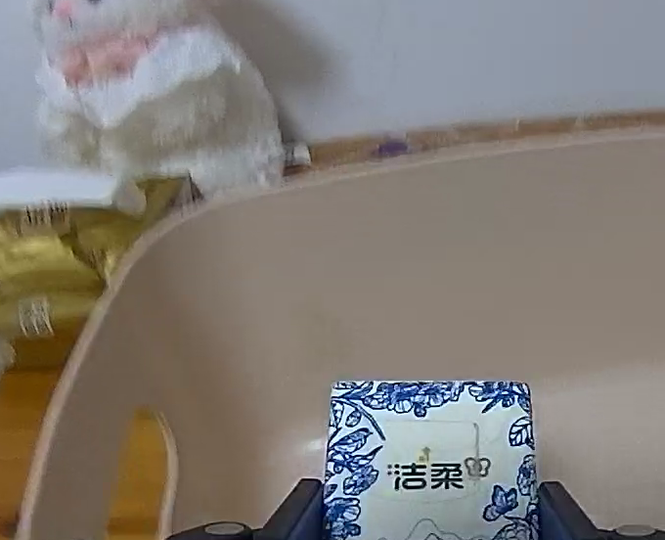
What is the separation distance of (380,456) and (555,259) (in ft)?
0.464

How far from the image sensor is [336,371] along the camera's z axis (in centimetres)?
28.7

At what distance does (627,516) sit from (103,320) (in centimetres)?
19.7

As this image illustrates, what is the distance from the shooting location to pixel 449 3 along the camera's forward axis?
0.487 metres

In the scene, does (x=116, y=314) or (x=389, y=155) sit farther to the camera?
(x=389, y=155)

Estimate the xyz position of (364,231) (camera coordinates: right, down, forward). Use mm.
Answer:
(11, -14, 256)

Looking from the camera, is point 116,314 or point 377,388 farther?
point 116,314

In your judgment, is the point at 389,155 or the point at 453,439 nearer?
the point at 453,439

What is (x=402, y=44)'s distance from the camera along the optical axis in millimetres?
508

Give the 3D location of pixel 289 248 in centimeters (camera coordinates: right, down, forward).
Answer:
(-1.5, -0.7, 25.8)

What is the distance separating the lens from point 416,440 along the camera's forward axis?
0.495 feet

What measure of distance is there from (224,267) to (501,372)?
12.0cm

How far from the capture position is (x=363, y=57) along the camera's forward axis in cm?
51.4

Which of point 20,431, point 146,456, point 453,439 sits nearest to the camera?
point 453,439

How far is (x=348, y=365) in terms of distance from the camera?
0.286m

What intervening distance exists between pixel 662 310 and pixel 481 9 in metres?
0.295

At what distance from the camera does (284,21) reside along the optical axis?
1.643 ft

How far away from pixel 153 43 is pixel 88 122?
58mm

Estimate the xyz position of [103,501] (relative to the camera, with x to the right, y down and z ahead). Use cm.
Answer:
(-6.2, 6.0, 18.0)

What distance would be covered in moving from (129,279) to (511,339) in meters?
0.149

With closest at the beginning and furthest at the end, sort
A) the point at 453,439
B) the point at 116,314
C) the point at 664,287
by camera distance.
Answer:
the point at 453,439 < the point at 116,314 < the point at 664,287

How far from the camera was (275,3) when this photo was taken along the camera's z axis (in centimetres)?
49.4

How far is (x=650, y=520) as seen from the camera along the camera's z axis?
0.796 feet
